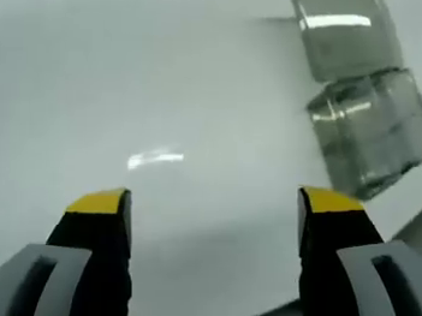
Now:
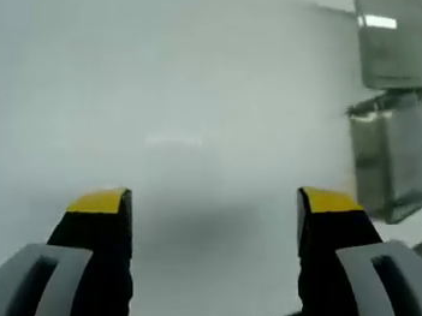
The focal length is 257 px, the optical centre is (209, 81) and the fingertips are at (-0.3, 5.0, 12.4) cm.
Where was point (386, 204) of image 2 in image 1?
[360, 185]
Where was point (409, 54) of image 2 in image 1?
[358, 44]
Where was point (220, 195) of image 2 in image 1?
[200, 198]
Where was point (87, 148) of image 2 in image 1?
[78, 174]
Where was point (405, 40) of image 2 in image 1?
[352, 32]
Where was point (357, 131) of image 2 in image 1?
[319, 123]
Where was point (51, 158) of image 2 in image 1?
[47, 187]
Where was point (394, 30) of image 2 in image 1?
[340, 25]
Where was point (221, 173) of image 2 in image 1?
[198, 179]
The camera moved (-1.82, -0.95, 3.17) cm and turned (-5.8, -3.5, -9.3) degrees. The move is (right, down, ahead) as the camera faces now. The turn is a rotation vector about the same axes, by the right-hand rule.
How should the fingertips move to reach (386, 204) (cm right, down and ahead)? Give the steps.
In image 1: (360, 185)
Lens distortion: too large to triangulate
Depth by eye: about 15.4 cm
Right of the camera: about 14.5 cm
Down from the camera: about 10.1 cm
Offset = (right, down, depth) - fingertips = (14.5, 10.1, 15.4) - (-0.3, 5.0, 12.4) = (14.8, 5.1, 3.0) cm
Is that point where the fingertips would close? no
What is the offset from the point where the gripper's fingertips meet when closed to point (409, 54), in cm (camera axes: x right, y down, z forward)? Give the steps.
In image 1: (358, 44)
Lens distortion: too large to triangulate
Depth by eye: about 21.3 cm
Right of the camera: about 21.6 cm
Down from the camera: about -2.9 cm
Offset = (right, down, depth) - fingertips = (21.6, -2.9, 21.3) - (-0.3, 5.0, 12.4) = (21.9, -7.9, 8.9) cm
Is that point where the fingertips would close? no
